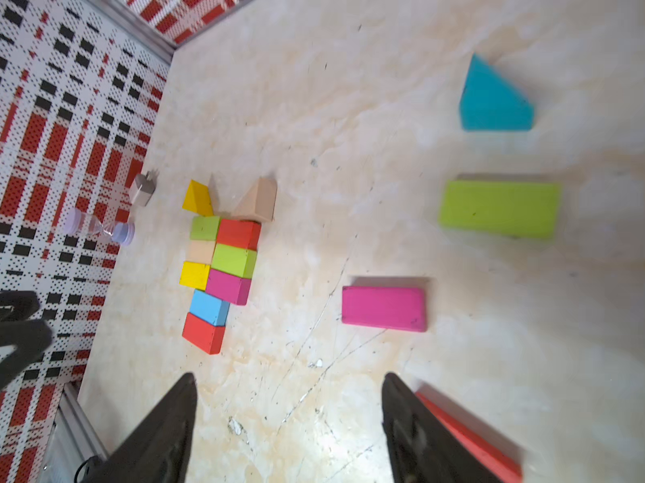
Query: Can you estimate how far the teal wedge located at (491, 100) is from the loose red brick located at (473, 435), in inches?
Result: roughly 7.7in
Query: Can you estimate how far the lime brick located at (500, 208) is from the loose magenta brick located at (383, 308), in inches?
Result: roughly 3.8in
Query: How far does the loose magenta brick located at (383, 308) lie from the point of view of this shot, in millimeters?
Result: roughly 201mm
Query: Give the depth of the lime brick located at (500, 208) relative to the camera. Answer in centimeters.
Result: roughly 17.1cm
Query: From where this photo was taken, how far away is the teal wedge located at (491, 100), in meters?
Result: roughly 0.175m
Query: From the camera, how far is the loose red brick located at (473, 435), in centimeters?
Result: roughly 16.2cm
